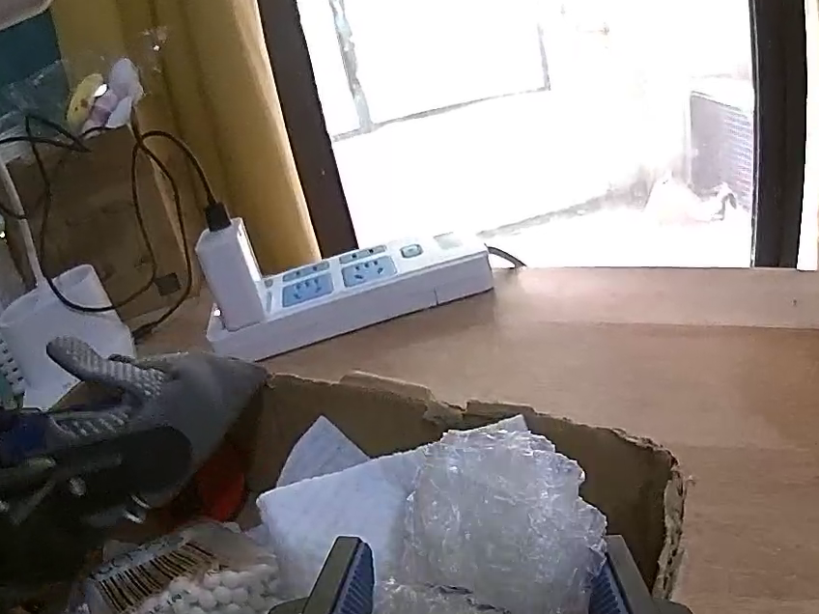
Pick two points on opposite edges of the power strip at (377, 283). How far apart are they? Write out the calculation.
Physical span ≈ 18.8 cm
Edge pixels: (206, 335), (486, 250)
Span in the image = sqrt((486 - 206)^2 + (335 - 250)^2) = 293 px
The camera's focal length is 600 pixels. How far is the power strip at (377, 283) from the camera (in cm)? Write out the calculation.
Distance = focal length * physical span / span in the image = 600 * 18.8 / 293 = 38.5 cm
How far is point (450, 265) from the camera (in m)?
0.370
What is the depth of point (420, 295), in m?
0.374
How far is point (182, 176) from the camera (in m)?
0.442
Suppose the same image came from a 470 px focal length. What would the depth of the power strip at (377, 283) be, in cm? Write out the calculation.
Distance = focal length * physical span / span in the image = 470 * 18.8 / 293 = 30.2 cm
